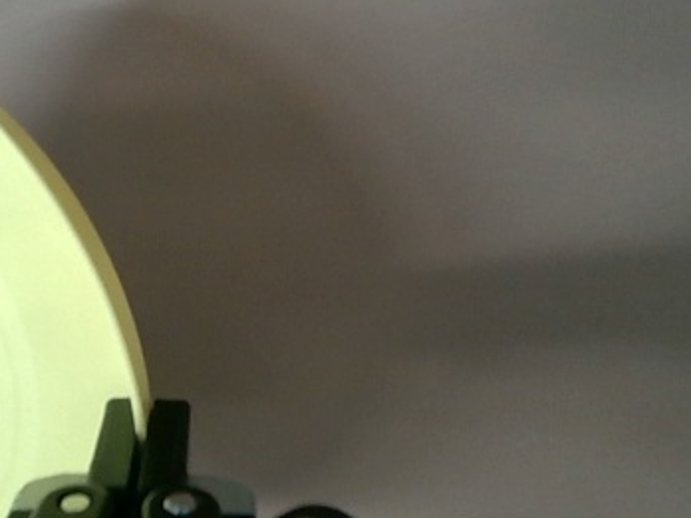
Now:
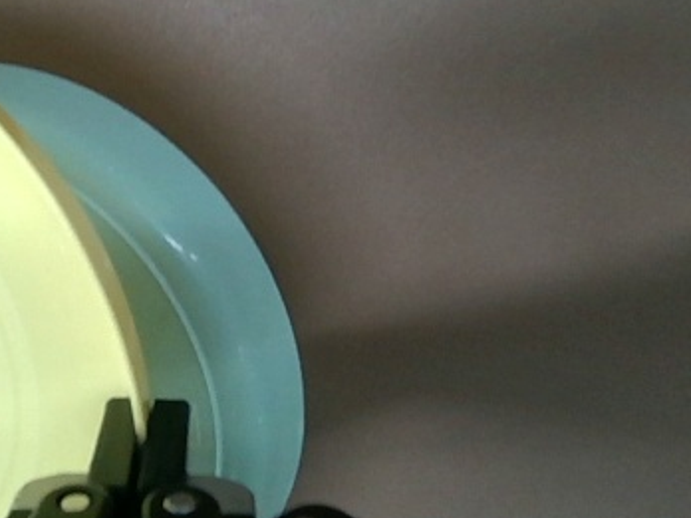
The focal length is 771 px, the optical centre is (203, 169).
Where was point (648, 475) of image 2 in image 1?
out of view
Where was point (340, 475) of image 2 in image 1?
out of view
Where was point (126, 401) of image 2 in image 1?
on the gripper
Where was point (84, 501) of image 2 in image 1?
on the gripper
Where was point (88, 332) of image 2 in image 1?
moved
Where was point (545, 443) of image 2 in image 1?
out of view
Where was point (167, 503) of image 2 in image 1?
on the gripper
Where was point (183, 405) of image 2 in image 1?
on the gripper
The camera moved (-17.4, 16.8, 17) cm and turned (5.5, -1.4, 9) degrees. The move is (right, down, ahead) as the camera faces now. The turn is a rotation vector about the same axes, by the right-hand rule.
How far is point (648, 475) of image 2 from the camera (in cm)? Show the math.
In image 1: out of view, so can't triangulate
Estimated depth ≈ 17.6 cm
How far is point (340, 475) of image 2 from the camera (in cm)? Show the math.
In image 1: out of view, so can't triangulate
Estimated depth ≈ 20.1 cm
